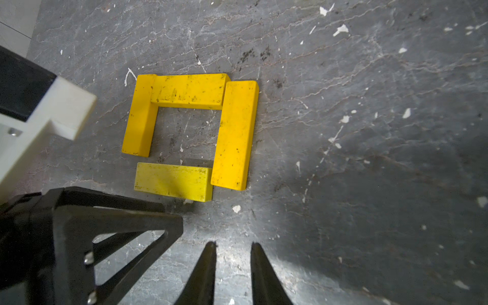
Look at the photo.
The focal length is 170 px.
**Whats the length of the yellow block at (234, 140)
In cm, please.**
8.8 cm, roughly.

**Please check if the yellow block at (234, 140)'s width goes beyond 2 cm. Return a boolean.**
True

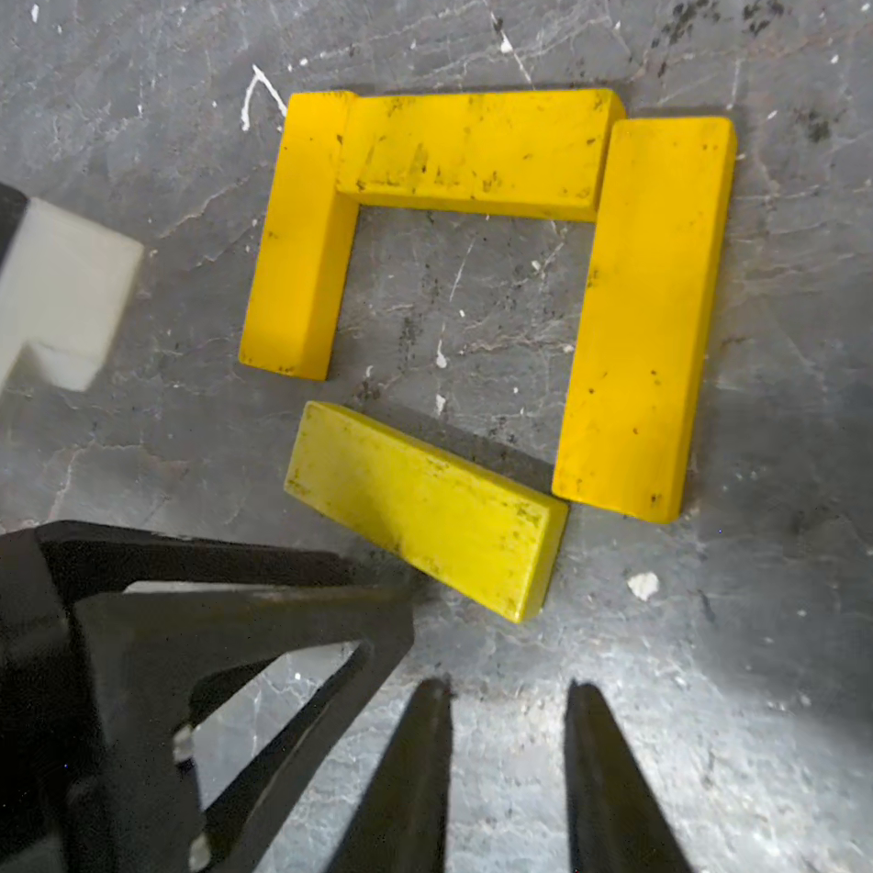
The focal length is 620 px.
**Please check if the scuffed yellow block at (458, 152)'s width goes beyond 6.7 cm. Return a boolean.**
False

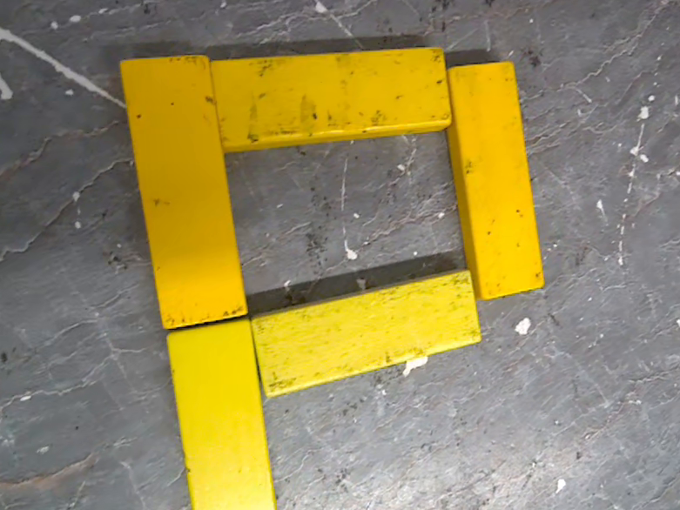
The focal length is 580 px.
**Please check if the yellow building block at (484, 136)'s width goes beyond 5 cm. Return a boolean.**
False

